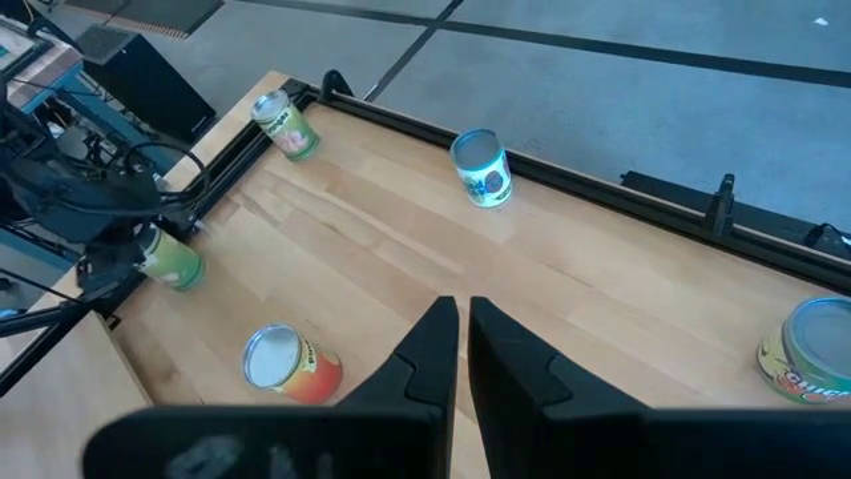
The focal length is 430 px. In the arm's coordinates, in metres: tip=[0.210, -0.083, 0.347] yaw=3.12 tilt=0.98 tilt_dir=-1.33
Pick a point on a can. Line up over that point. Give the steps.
Can: pixel (476, 151)
Spot straight below the gripper: (577, 456)
Error right in the picture: about -0.052 m
Error up in the picture: about 0.327 m
Picture right, in the arm's axes = (cos(yaw), sin(yaw)) = (cos(3.12), sin(3.12)) = (-1.000, 0.022)
Picture up, in the arm's axes = (-sin(yaw), cos(yaw)) = (-0.022, -1.000)
Move = error right * picture right + error up * picture up = -0.052 * (-1.000, 0.022) + 0.327 * (-0.022, -1.000) = (0.045, -0.328) m
New position = tip + move = (0.210, -0.083) + (0.045, -0.328) = (0.255, -0.411) m
Length of the move = sqrt(0.045^2 + (-0.328)^2) = 0.331 m
Lined up already (within 0.02 m)? 0.331 >= 0.02, so no
